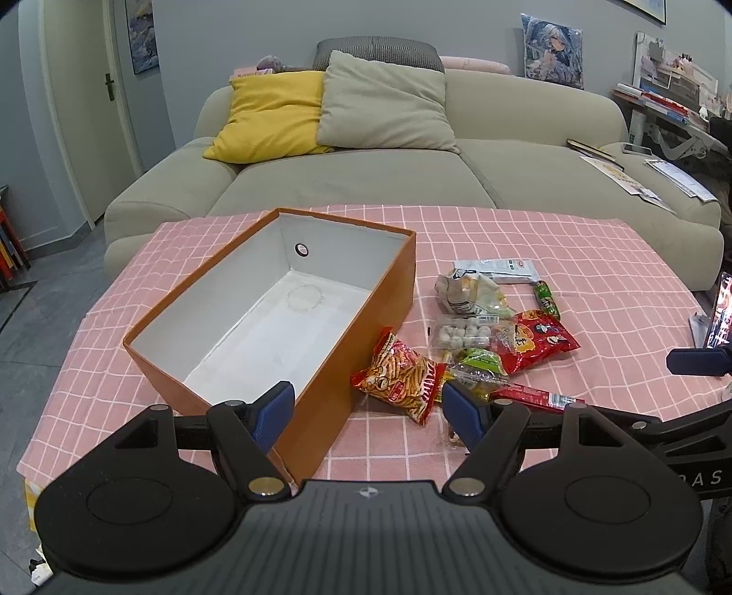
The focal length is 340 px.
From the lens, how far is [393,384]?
12.75 inches

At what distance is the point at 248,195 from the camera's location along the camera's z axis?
808mm

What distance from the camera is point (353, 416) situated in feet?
1.14

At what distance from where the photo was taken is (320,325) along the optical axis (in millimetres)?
445

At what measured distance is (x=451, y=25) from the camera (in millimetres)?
1039

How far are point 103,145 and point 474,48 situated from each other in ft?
8.33

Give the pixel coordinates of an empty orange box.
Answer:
(366, 293)

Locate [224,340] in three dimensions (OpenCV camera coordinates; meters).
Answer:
(-0.192, 0.044, 0.427)

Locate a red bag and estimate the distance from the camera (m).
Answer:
(540, 343), 0.372 m

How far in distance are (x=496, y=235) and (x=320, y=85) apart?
824mm

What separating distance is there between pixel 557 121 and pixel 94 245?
252.2 centimetres

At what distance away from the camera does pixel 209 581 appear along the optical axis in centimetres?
3.4

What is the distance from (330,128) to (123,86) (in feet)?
7.75

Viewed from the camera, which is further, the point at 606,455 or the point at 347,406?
the point at 347,406

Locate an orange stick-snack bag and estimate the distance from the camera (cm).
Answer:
(403, 375), 33.1 cm

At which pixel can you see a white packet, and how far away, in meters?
(497,270), 0.507 meters

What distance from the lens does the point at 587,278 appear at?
500mm

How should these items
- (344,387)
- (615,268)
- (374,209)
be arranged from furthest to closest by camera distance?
1. (374,209)
2. (615,268)
3. (344,387)

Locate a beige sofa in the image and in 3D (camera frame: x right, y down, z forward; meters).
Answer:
(366,174), at (-0.004, -0.333, 0.815)

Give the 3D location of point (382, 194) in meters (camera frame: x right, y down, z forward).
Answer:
(0.031, -0.252, 0.739)

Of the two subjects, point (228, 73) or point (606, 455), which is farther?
point (228, 73)

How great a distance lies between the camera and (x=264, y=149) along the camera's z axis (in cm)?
93.6

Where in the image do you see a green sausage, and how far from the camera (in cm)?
[547,298], 44.1 cm
